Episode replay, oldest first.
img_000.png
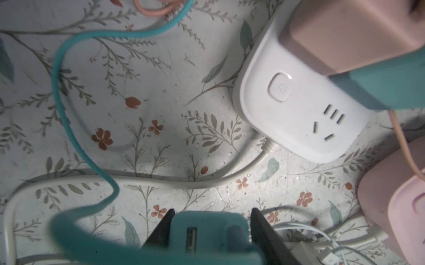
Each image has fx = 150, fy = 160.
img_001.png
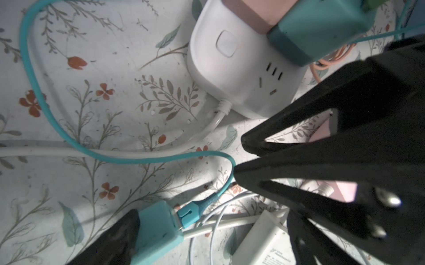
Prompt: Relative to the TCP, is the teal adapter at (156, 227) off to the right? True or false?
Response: false

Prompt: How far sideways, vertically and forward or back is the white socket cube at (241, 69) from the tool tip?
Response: right 2.4 cm / up 7.7 cm / forward 6.2 cm

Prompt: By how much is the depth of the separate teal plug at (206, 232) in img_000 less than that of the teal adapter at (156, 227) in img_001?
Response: 2.8 cm

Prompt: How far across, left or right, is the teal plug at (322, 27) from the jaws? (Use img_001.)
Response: right 6.8 cm

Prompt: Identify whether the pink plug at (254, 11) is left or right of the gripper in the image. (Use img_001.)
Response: right

